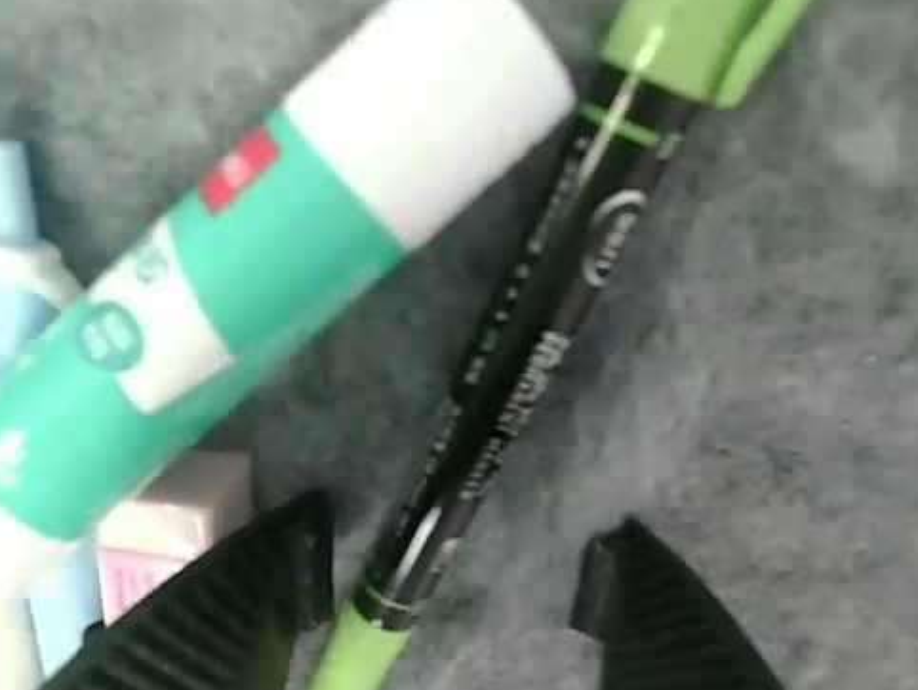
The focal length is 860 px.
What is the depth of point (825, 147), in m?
0.10
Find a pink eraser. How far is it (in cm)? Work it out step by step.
Pixel: (197, 500)
Edges: (99, 575), (249, 463)
Span in the image = √((249 - 99)² + (575 - 463)²) = 187 px
Actual span ≈ 2.5 cm
Depth = focal length × actual span / span in the image = 860 × 2.5 / 187 = 11.5 cm
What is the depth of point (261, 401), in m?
0.12
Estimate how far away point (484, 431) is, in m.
0.11
